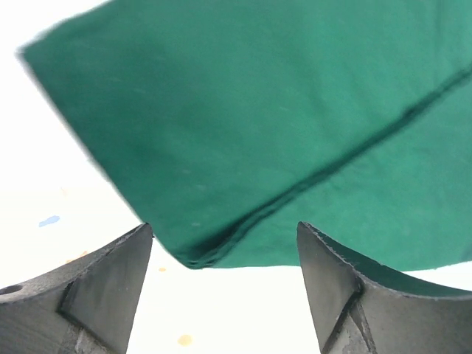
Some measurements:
**How far should the hand move laterally to line up with the cloth seen at (241, 119)?**
9 millimeters right

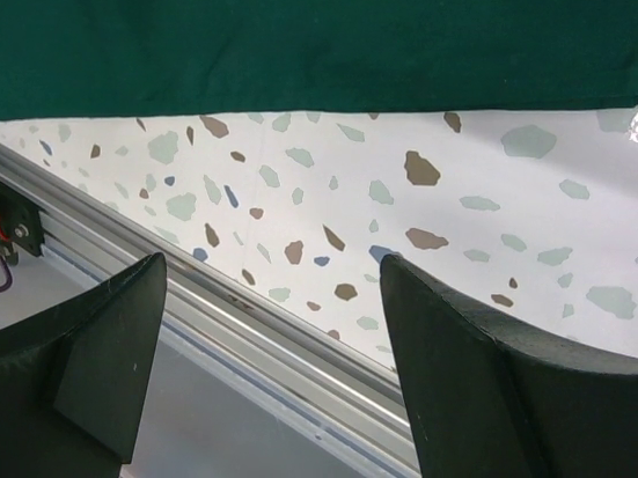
**How far should the hand move laterally to line up with the green drape seen at (29, 20)?**
166 millimeters left

